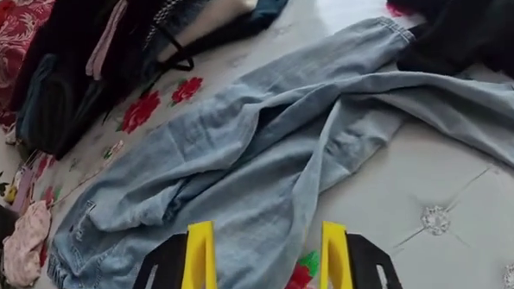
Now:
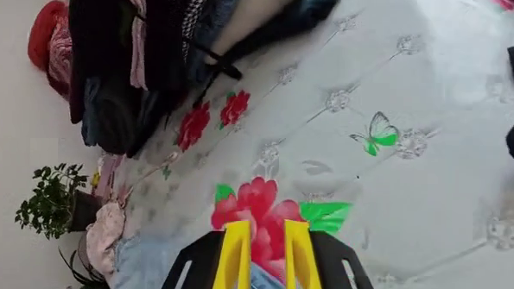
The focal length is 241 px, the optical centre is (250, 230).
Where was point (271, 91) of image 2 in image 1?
[223, 74]
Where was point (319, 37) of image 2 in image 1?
[262, 39]
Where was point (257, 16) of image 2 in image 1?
[214, 21]
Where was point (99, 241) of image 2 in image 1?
[21, 246]
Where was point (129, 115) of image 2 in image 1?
[70, 104]
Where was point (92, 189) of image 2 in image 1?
[8, 204]
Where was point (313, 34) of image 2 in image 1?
[257, 38]
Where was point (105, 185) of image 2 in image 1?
[23, 199]
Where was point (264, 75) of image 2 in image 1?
[215, 65]
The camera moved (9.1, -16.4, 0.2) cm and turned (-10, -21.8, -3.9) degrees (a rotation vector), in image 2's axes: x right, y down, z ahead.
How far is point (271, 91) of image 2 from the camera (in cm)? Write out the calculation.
In image 1: (223, 74)
Lens distortion: too large to triangulate
Depth by eye ≈ 36.2 cm
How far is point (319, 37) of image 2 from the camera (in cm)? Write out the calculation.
In image 1: (262, 39)
Lens distortion: too large to triangulate
Depth by eye ≈ 30.3 cm
